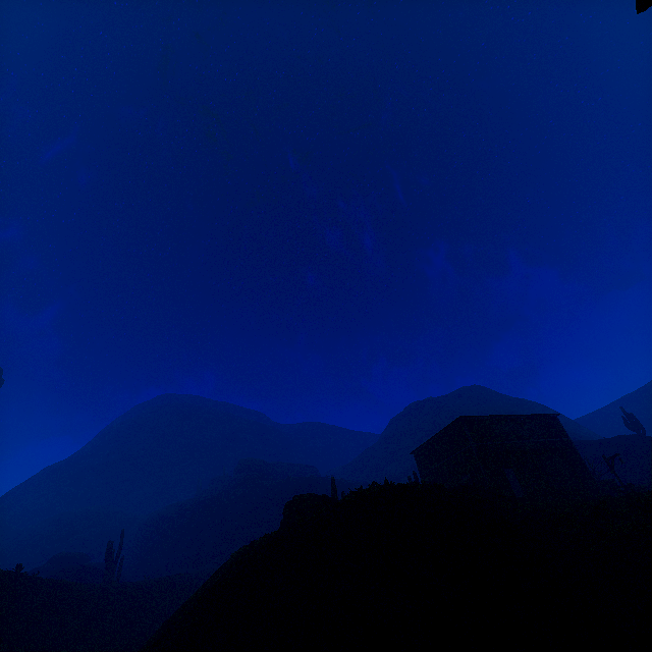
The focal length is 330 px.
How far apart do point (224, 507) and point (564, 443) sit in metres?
44.6

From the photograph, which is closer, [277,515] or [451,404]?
[277,515]

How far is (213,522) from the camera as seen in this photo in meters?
46.7

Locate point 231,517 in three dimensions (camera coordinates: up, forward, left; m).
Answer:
(-27.32, 46.62, 13.48)

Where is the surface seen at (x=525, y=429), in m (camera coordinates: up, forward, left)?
(-8.45, 26.64, -16.28)

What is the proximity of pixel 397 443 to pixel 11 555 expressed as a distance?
66344 millimetres

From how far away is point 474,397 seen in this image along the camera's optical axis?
243 feet

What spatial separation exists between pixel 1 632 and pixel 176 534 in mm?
30079

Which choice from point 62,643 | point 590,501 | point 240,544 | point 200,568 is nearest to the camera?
point 590,501

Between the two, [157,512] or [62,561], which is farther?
[157,512]

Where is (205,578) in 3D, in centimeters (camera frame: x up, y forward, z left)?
(-2736, 3538, 1310)

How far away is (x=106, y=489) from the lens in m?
75.4

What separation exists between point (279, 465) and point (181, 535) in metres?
23.0

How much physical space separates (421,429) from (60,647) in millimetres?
58535

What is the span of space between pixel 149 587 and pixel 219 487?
2898 centimetres

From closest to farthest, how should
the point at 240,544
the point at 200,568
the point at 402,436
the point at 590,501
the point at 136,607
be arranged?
the point at 590,501
the point at 136,607
the point at 200,568
the point at 240,544
the point at 402,436

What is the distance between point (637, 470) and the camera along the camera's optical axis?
116 ft

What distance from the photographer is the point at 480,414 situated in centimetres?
6219

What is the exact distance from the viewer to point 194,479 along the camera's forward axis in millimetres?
77125

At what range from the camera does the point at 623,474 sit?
35.6 meters

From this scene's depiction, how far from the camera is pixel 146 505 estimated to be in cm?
6994

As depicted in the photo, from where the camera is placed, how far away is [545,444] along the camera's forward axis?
26.2 metres

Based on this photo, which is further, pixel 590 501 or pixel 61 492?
pixel 61 492
